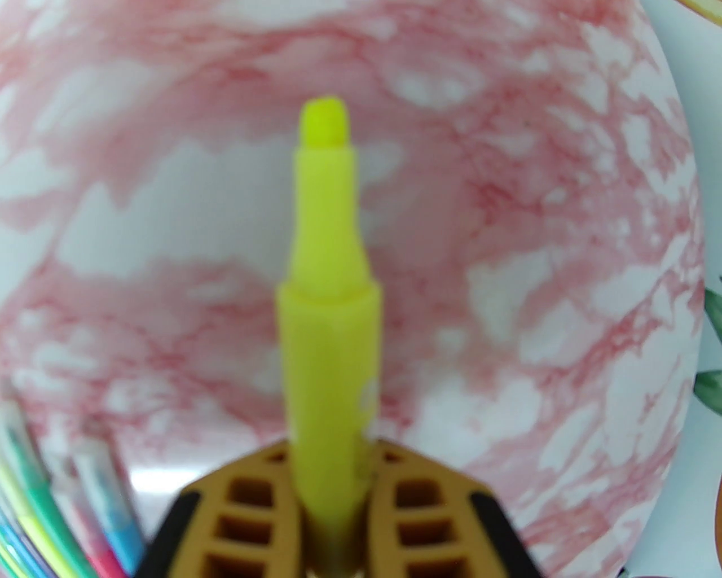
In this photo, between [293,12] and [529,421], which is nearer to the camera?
[293,12]

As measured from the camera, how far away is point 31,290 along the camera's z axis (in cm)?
9.6

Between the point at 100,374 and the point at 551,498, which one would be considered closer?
the point at 100,374

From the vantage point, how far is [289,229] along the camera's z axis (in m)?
0.11

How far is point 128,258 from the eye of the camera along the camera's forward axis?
101 millimetres

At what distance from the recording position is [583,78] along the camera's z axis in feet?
0.39

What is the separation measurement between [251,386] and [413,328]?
0.05 meters

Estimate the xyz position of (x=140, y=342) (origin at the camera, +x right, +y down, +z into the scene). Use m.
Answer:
(-0.061, 0.021, 0.103)

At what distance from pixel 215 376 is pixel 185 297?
0.03 m

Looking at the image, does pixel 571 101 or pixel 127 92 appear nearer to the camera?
pixel 127 92

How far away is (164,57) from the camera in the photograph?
97mm

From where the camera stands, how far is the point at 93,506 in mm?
104

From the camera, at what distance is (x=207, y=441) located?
10.8 cm

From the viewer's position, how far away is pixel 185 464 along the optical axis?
10.8 cm

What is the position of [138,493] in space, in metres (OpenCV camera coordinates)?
(-0.075, 0.082, 0.106)

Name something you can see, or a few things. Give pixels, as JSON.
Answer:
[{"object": "yellow marker", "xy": [330, 350]}]

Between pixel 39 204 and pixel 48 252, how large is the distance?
0.02 m

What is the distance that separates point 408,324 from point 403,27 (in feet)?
0.33
